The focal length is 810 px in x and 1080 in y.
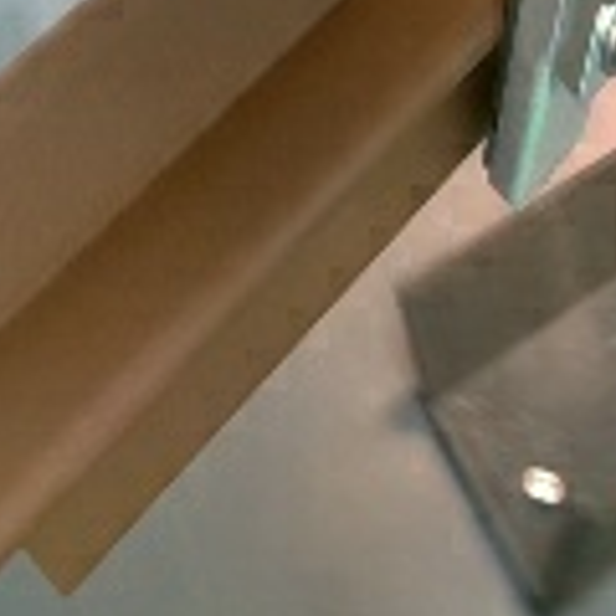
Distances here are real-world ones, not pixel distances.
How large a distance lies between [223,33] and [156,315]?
37 millimetres

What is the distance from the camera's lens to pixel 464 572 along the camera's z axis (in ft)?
1.026

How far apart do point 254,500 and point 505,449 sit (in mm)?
102

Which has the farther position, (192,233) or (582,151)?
(582,151)

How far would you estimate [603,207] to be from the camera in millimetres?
349

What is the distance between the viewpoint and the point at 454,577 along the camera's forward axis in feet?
1.023

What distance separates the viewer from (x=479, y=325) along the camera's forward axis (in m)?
0.337

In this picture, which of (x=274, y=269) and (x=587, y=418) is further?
(x=587, y=418)

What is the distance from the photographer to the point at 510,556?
30.9 cm

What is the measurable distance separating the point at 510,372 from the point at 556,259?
43 mm

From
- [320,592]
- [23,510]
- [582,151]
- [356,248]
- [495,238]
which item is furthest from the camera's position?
[582,151]

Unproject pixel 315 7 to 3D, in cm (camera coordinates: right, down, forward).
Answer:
(0.1, -4.1, 14.2)

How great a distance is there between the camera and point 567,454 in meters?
0.322

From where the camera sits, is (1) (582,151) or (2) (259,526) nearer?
(2) (259,526)

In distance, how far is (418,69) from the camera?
0.448 feet

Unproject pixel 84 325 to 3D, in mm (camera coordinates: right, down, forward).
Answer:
(-34, 2, 127)

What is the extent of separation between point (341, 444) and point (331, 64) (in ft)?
0.692

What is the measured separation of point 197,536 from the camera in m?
0.324

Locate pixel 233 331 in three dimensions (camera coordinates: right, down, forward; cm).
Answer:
(-1.2, 0.3, 13.1)

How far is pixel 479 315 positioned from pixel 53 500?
24.2cm

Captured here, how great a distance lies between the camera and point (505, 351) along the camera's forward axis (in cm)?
34.3

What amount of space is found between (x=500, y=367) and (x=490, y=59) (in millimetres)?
214

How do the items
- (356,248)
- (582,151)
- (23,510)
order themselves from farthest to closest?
(582,151)
(356,248)
(23,510)
